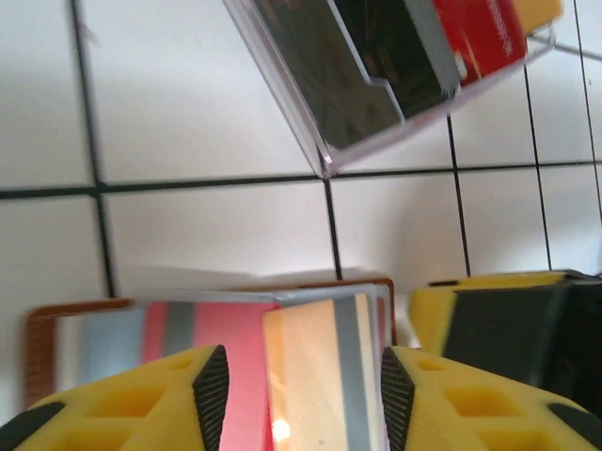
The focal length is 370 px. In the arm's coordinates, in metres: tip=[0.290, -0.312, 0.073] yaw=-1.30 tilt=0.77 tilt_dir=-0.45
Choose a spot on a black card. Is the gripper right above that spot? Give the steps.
Black card: pixel (320, 66)
Spot straight below the gripper: (222, 327)
Gap right in the picture ≈ 0.034 m
Gap up in the picture ≈ 0.107 m
Picture right, in the arm's axes = (cos(yaw), sin(yaw)) = (cos(-1.30), sin(-1.30)) = (0.267, -0.964)
Picture up, in the arm's axes = (-sin(yaw), cos(yaw)) = (0.964, 0.267)
Move = gap right × picture right + gap up × picture up = 0.034 × (0.267, -0.964) + 0.107 × (0.964, 0.267) = (0.112, -0.004) m
Target = tip + move = (0.290, -0.312) + (0.112, -0.004) = (0.402, -0.316) m
Distance to move = √(0.112² + (-0.004)²) = 0.112 m
Lined up (within 0.02 m)? 0.112 ≥ 0.02, so no
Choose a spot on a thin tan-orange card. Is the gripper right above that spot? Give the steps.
Thin tan-orange card: pixel (315, 377)
Spot straight below the gripper: (222, 327)
Gap right in the picture ≈ 0.039 m
Gap up in the picture ≈ -0.023 m
Picture right, in the arm's axes = (cos(yaw), sin(yaw)) = (cos(-1.30), sin(-1.30)) = (0.267, -0.964)
Picture up, in the arm's axes = (-sin(yaw), cos(yaw)) = (0.964, 0.267)
Move = gap right × picture right + gap up × picture up = 0.039 × (0.267, -0.964) + (-0.023) × (0.964, 0.267) = (-0.012, -0.044) m
Target = tip + move = (0.290, -0.312) + (-0.012, -0.044) = (0.278, -0.356) m
Distance to move = √((-0.012)² + (-0.044)²) = 0.046 m
Lined up (within 0.02 m)? 0.046 ≥ 0.02, so no
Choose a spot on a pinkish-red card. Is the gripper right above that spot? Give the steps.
Pinkish-red card: pixel (236, 349)
Spot straight below the gripper: (222, 327)
Gap right in the picture ≈ 0.005 m
Gap up in the picture ≈ -0.009 m
Picture right, in the arm's axes = (cos(yaw), sin(yaw)) = (cos(-1.30), sin(-1.30)) = (0.267, -0.964)
Picture up, in the arm's axes = (-sin(yaw), cos(yaw)) = (0.964, 0.267)
Move = gap right × picture right + gap up × picture up = 0.005 × (0.267, -0.964) + (-0.009) × (0.964, 0.267) = (-0.007, -0.007) m
Target = tip + move = (0.290, -0.312) + (-0.007, -0.007) = (0.283, -0.319) m
Distance to move = √((-0.007)² + (-0.007)²) = 0.010 m
Lined up (within 0.02 m)? 0.010 < 0.02, so yes
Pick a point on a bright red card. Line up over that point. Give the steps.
Bright red card: pixel (480, 28)
Spot straight below the gripper: (222, 327)
Gap right in the picture ≈ 0.090 m
Gap up in the picture ≈ 0.122 m
Picture right, in the arm's axes = (cos(yaw), sin(yaw)) = (cos(-1.30), sin(-1.30)) = (0.267, -0.964)
Picture up, in the arm's axes = (-sin(yaw), cos(yaw)) = (0.964, 0.267)
Move = gap right × picture right + gap up × picture up = 0.090 × (0.267, -0.964) + 0.122 × (0.964, 0.267) = (0.142, -0.054) m
Target = tip + move = (0.290, -0.312) + (0.142, -0.054) = (0.432, -0.366) m
Distance to move = √(0.142² + (-0.054)²) = 0.152 m
Lined up already (within 0.02 m)? 0.152 ≥ 0.02, so no
